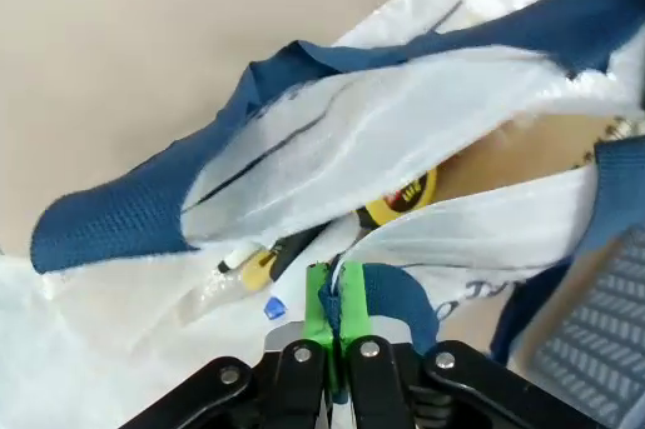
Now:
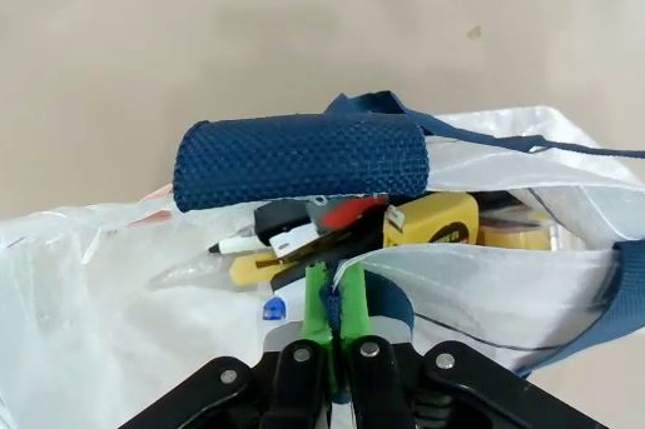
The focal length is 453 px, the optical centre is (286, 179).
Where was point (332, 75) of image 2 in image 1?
[284, 14]
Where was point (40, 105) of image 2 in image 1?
[12, 69]
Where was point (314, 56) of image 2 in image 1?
out of view
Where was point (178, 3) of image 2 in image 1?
out of view
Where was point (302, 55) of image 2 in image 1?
out of view
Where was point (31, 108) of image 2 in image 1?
[4, 72]
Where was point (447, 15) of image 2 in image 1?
out of view
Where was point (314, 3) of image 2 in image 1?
out of view
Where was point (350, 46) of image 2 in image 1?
out of view
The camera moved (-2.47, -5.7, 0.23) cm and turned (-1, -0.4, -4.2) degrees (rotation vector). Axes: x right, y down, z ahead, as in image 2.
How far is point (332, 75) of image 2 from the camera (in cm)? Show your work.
In image 1: (284, 14)
Lens distortion: too large to triangulate
Estimated depth ≈ 33.6 cm
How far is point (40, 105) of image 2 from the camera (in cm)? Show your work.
In image 1: (12, 69)
Lens distortion: too large to triangulate
Estimated depth ≈ 33.0 cm
